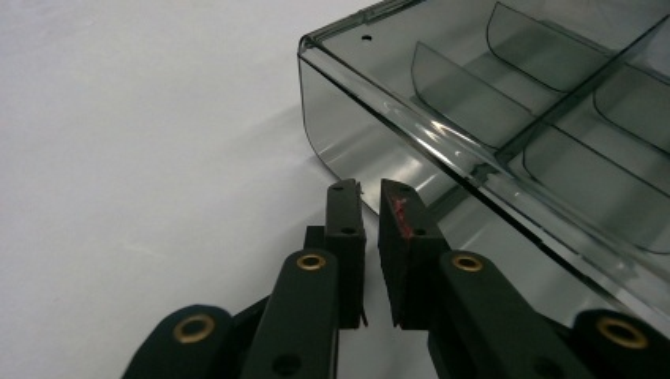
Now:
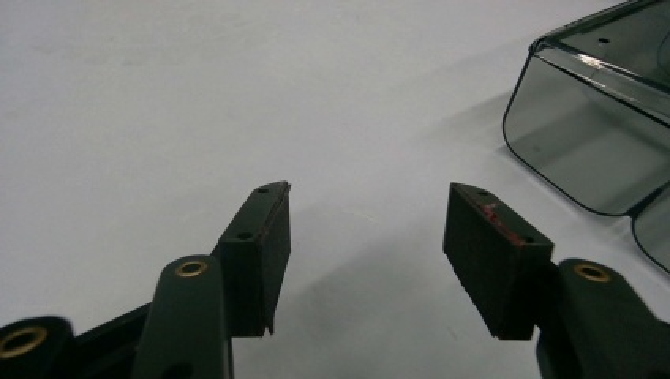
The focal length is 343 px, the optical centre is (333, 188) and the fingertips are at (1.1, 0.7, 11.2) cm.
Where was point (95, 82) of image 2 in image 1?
out of view
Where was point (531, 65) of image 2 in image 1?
[303, 68]
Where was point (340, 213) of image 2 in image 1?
[121, 253]
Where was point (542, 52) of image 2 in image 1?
[307, 54]
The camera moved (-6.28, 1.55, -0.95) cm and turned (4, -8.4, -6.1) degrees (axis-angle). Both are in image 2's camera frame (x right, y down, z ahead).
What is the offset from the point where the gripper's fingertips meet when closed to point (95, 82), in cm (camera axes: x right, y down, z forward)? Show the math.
Match in image 1: out of view, so can't triangulate
Depth ≈ 19.6 cm
Right of the camera = (x - centre x) * depth / focal length = (95 - 333) * 19.6 / 343 = -13.6 cm
Down from the camera = (y - centre y) * depth / focal length = (82 - 188) * 19.6 / 343 = -6.1 cm
Offset = (right, down, depth) - fingertips = (-13.6, -6.1, 19.6) - (1.1, 0.7, 11.2) = (-14.7, -6.8, 8.4) cm
Would closing now pinch that exact spot? no
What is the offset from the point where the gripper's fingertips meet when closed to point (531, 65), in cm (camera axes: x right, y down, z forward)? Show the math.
Match in image 1: (303, 68)
Lens distortion: small
Corrected for the turn = (303, 68) rotated by (-4, 8.4, 6.1) degrees = (365, 94)
Disparity in x = 365 - 531 = -166 px
Pixels from centre = 365 - 333 = 32 px
Depth = (focal length * move right - pixels from centre * move ahead) / disparity = (343 * (-6.28) - 32 * (-0.95)) / (-166) = (-2154.04 - (-30.4)) / (-166) = -2123.64 / (-166) = 12.8 cm
Right of the camera ≈ 7.5 cm
Down from the camera ≈ -4.7 cm
Offset = (right, down, depth) - fingertips = (7.5, -4.7, 12.8) - (1.1, 0.7, 11.2) = (6.4, -5.4, 1.6) cm
Would closing now pinch that exact spot? no
